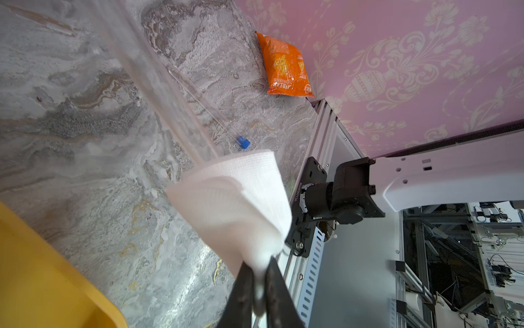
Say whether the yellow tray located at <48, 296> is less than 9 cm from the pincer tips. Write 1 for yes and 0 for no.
0
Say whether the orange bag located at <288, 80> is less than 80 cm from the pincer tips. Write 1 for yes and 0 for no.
1
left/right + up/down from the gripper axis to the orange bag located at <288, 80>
6.1 cm to the right, then 5.5 cm up
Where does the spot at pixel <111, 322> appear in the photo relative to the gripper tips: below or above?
below
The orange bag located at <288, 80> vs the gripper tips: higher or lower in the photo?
higher
